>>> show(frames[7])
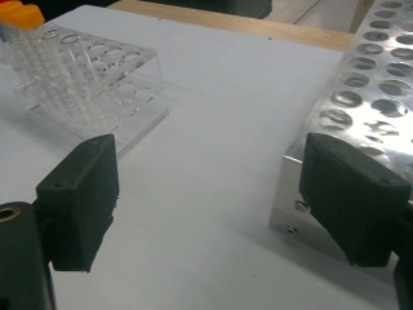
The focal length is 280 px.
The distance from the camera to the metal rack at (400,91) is 182 mm.
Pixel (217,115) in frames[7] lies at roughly 291 mm from the camera.
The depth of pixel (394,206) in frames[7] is 73 mm.
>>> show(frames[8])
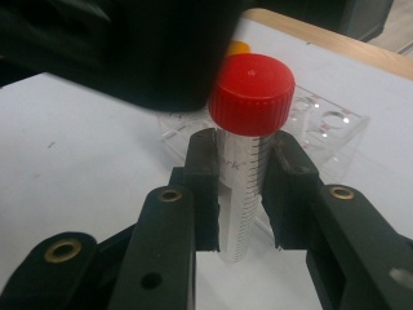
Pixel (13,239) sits 218 mm from the camera.
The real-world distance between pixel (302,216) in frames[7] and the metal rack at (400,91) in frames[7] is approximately 100 mm.
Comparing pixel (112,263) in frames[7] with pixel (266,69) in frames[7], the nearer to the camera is pixel (112,263) in frames[7].
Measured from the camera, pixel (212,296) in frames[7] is 173 mm away.
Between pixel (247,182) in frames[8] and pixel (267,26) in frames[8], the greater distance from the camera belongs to pixel (267,26) in frames[8].
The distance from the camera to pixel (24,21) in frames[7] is 198 mm.
